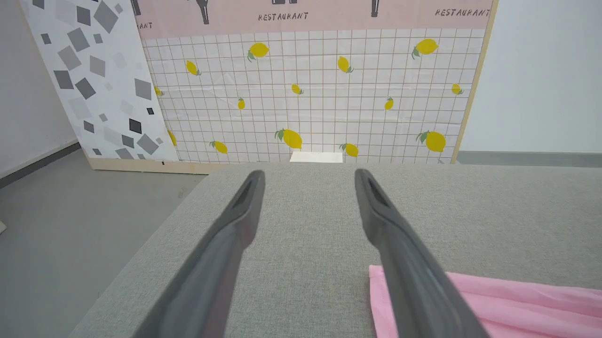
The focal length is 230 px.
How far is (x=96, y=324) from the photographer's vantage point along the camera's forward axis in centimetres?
22.1

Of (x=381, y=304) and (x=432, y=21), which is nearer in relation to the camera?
(x=381, y=304)

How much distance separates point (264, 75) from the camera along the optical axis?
31.98 inches

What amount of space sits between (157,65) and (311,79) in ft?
1.85

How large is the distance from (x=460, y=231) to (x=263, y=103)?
0.73 metres

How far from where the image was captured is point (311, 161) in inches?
34.51

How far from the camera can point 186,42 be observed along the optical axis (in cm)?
79.1

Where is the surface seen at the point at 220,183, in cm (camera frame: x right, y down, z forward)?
(-14.3, 4.3, 43.1)

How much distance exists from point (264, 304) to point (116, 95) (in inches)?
41.75

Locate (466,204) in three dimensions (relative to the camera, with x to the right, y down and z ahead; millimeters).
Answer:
(233, 62, 314)

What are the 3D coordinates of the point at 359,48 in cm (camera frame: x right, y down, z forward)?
(19.4, -35.5, 73.2)

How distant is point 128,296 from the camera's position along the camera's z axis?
0.813ft

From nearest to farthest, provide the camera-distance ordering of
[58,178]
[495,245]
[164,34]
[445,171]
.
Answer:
[495,245], [445,171], [164,34], [58,178]

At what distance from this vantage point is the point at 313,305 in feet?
0.71

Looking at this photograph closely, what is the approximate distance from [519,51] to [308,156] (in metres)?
0.85

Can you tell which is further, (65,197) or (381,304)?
(65,197)

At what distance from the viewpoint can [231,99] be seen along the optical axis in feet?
2.85

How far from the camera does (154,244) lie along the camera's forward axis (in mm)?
317

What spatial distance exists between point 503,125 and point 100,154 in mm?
1783

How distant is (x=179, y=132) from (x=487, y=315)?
104.6cm

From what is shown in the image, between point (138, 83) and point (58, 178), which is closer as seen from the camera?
point (138, 83)

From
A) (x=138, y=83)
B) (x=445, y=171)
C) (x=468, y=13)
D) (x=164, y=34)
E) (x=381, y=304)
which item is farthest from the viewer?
(x=138, y=83)

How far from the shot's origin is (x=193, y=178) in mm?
1040
